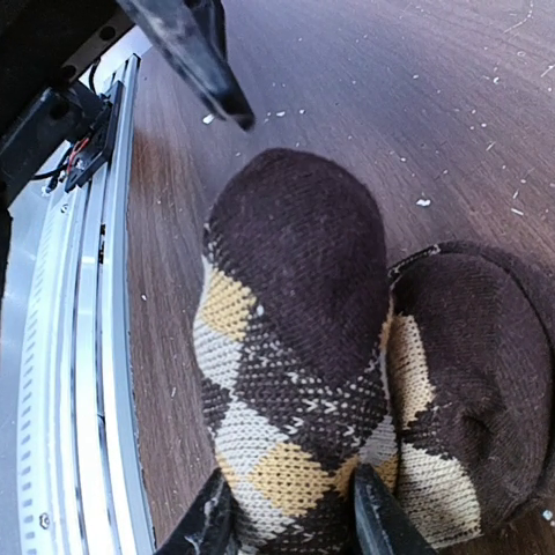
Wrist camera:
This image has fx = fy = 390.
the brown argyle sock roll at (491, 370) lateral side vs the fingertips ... right
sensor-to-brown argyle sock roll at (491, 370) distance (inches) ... 3.1
